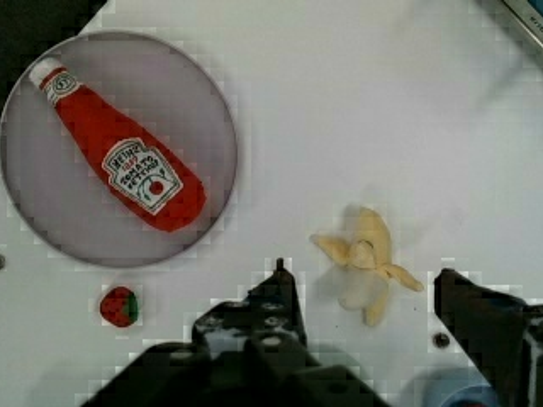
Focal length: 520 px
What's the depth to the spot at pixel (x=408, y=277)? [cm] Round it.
57cm
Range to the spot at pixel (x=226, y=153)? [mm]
563mm
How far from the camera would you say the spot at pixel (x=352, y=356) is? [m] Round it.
0.57m
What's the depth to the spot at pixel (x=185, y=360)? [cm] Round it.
10cm
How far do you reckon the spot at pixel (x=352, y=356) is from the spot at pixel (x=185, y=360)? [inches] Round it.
20in
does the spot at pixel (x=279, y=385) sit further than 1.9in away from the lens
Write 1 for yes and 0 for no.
1
